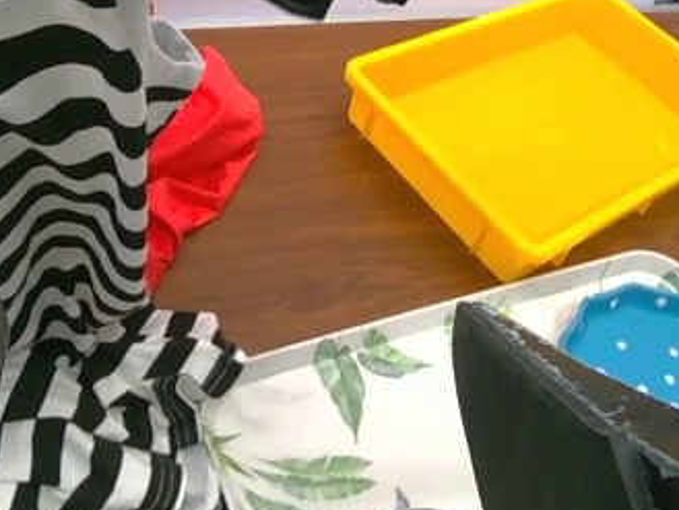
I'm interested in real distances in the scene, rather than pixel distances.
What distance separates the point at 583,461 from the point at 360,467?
474mm

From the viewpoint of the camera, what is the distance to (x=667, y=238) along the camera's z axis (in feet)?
2.507

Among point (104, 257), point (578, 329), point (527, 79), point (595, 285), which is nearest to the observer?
point (104, 257)

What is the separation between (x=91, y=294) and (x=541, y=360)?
401mm

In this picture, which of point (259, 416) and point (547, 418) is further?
point (259, 416)

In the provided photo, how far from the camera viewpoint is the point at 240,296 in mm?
617

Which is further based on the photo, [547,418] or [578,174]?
[578,174]

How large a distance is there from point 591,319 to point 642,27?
0.387m

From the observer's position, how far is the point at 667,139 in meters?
0.848

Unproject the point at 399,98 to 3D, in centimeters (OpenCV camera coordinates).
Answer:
(5.8, -15.5, 79.0)

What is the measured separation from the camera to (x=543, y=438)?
105 mm

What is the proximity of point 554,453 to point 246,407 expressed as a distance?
473 millimetres

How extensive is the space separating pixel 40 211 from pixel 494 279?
413 millimetres

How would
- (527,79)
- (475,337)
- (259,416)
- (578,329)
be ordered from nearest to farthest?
(475,337)
(259,416)
(578,329)
(527,79)

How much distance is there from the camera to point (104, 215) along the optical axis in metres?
0.381

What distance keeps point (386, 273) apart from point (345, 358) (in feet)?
0.307

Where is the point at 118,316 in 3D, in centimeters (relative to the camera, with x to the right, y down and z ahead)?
(-14.1, 3.9, 50.9)

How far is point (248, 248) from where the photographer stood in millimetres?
645

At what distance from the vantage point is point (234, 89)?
687mm

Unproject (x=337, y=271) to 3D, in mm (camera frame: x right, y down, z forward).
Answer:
(-3, 12, 653)

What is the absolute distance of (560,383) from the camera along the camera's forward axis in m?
0.105

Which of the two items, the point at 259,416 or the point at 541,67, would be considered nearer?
the point at 259,416

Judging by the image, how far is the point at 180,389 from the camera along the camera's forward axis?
517 mm
